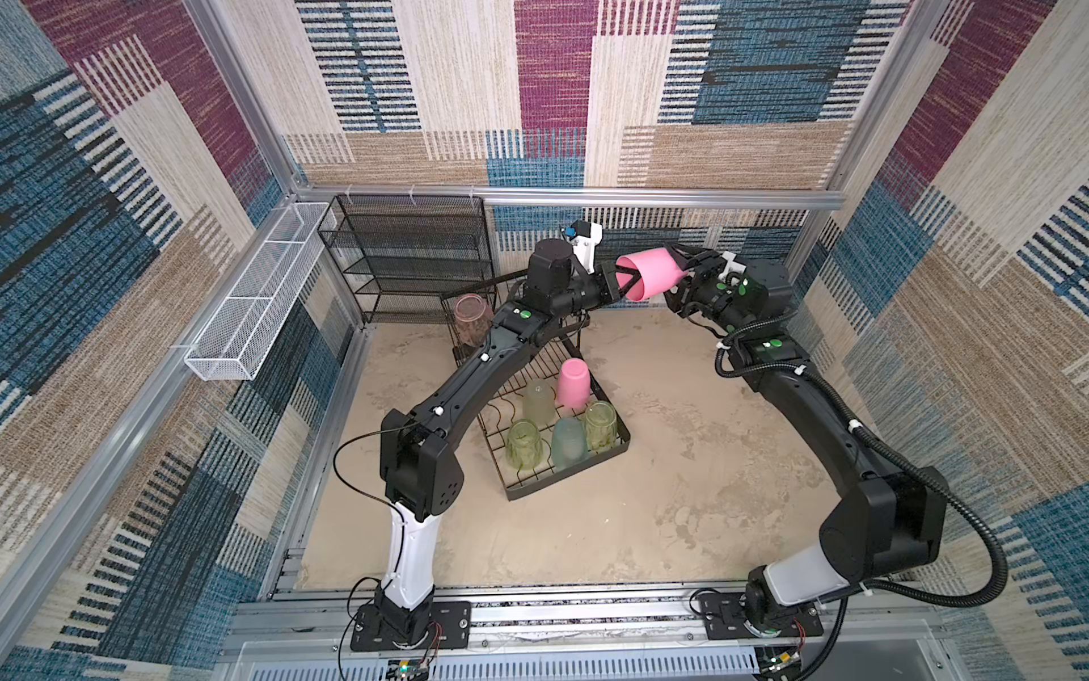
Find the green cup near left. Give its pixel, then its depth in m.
(524, 445), 0.886 m
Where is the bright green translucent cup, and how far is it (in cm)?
(600, 421), 89.3 cm
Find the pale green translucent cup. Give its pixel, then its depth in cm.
(539, 394), 92.7 cm
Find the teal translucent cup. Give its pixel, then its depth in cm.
(569, 438), 85.5 cm
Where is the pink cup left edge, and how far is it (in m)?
(574, 373), 0.945 m
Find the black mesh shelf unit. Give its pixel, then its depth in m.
(392, 253), 1.114 m
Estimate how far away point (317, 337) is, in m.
1.065
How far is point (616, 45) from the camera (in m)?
0.759
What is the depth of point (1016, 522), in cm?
62.1
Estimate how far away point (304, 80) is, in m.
0.793
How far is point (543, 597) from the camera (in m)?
0.789
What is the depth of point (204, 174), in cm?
71.5
